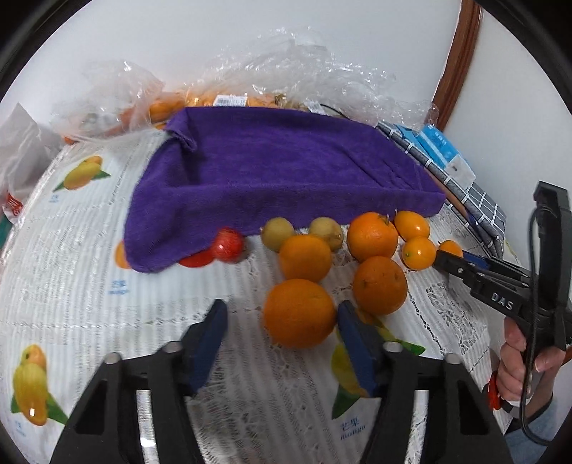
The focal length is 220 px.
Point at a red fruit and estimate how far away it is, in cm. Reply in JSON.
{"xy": [227, 247], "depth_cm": 13.8}
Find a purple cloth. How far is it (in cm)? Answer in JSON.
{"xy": [237, 168], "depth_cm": 21.5}
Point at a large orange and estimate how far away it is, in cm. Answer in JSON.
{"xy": [299, 314], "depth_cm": 9.9}
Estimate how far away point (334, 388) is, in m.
0.105
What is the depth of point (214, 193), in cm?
13.6
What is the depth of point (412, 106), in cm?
47.6
